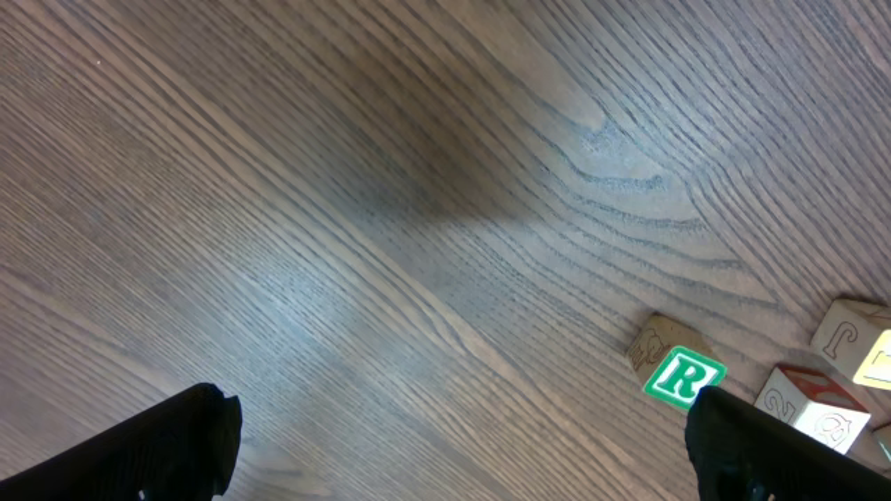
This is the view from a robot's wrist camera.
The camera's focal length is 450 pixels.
- How far does the arm still need to advance before the fingertips are even with the cube at (802, 397) in millimeters? Roughly is fine.
- ~97 mm
- Looking at the gripper, is the cube at (802, 397) off to its left or its right?
- right
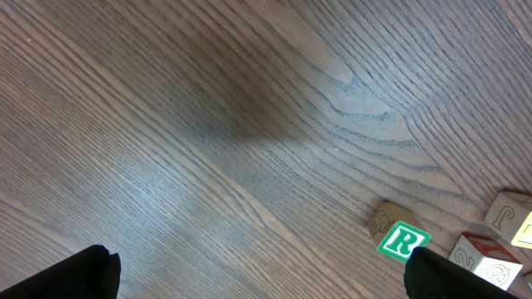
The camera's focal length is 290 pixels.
- How far does the arm still need to advance before the fingertips are even with the cube at (479, 254) in millimeters? Roughly is fine.
- ~97 mm
- Looking at the gripper, is the cube at (479, 254) off to its left or its right?
- right
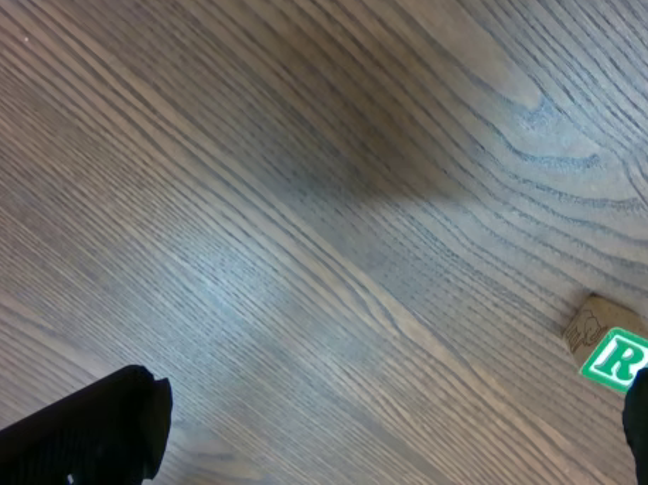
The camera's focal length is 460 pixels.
- How far does the arm still need to advance before the fingertips are even with the green-bordered cube at (613, 345) in millimeters? Roughly is fine.
- ~98 mm
- Looking at the gripper, is the green-bordered cube at (613, 345) off to its left or its right?
- right
